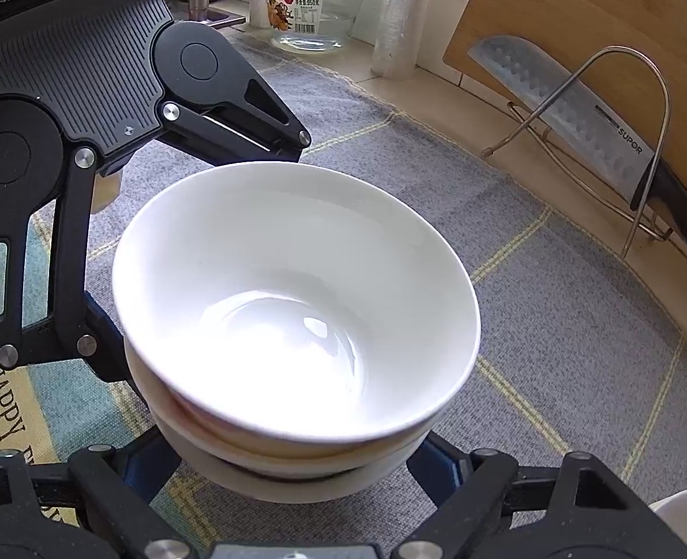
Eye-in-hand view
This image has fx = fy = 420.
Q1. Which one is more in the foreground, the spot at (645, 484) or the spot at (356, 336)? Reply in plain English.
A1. Looks like the spot at (356, 336).

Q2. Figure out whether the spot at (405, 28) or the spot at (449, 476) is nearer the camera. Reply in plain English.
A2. The spot at (449, 476) is nearer the lens.

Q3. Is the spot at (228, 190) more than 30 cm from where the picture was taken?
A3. No

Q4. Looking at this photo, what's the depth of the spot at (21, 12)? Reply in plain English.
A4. Somewhere near 9.4 cm.

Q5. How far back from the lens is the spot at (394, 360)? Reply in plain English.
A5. Its depth is about 13.6 cm.

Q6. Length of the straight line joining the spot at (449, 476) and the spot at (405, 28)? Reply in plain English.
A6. About 42.0 cm, straight-line.

